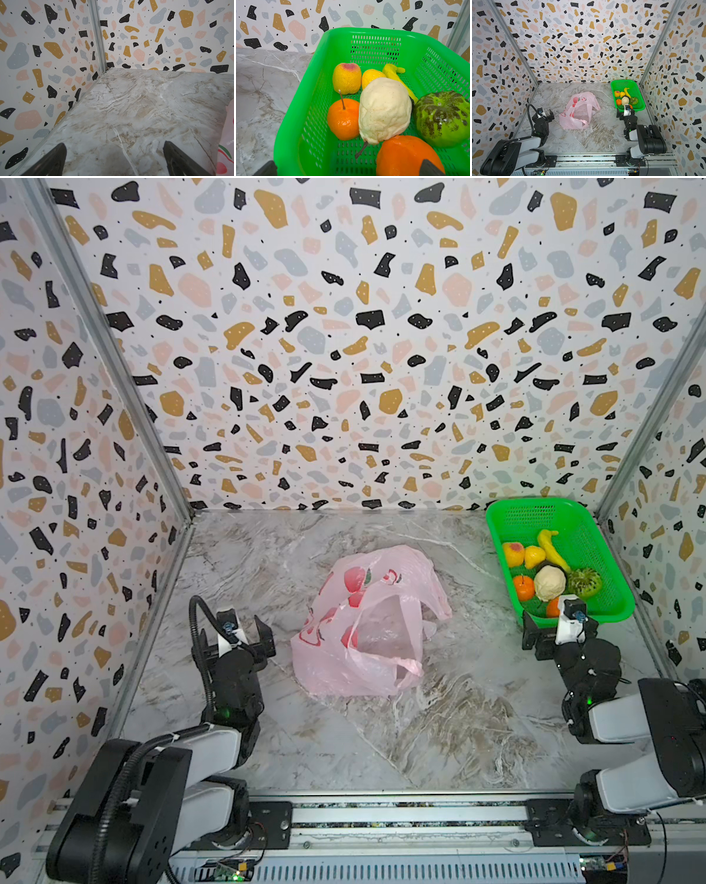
- How far must I translate sideways so my jaws align with the fruit at pixel column 384, row 110?
- Right 4.2 centimetres.
- How much farther forward along the tool axis is the fruit at pixel column 384, row 110 than the fingertips?
- 7.0 centimetres.
